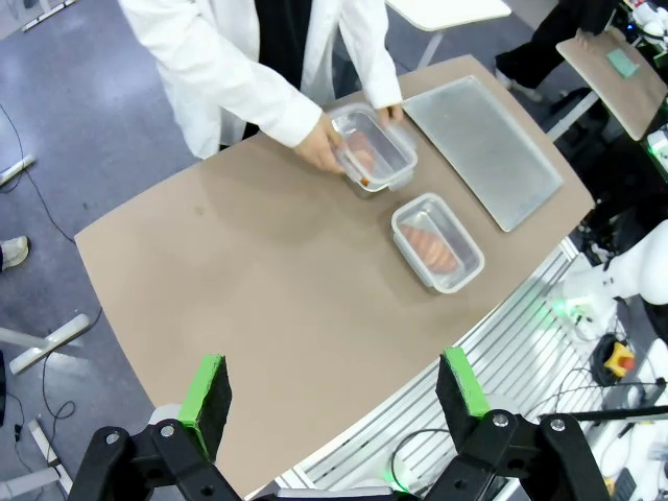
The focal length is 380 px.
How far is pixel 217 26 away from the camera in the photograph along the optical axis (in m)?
0.56

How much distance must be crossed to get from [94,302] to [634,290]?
1.87m

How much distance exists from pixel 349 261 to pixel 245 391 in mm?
310

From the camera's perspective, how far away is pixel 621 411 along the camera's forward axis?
1.987 ft

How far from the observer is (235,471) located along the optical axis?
22.28 inches

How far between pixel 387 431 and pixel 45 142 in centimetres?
208.8

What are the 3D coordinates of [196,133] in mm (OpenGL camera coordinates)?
(-301, 270, -767)

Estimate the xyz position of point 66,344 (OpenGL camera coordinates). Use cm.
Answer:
(-112.6, -37.4, -128.7)

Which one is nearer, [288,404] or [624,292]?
[288,404]

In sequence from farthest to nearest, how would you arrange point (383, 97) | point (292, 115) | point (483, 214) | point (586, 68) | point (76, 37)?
point (76, 37) → point (586, 68) → point (483, 214) → point (383, 97) → point (292, 115)

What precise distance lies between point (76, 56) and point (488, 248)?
2511 mm

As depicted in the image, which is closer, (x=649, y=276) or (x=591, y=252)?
(x=649, y=276)

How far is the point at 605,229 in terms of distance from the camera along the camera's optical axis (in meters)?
1.94

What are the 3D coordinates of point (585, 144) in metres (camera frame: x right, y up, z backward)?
(1.662, 0.738, -2.045)

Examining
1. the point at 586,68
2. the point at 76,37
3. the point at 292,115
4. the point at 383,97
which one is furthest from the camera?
the point at 76,37

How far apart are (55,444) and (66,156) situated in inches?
54.14

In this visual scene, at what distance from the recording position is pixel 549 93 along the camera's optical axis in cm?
244.3

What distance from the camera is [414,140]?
2.810 ft

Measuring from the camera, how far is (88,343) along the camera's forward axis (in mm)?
1310

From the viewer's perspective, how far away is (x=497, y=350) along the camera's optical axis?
871 millimetres

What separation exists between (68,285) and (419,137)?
1507 millimetres

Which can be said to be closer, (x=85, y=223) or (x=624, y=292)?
(x=624, y=292)

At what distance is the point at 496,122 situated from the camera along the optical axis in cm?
93.5
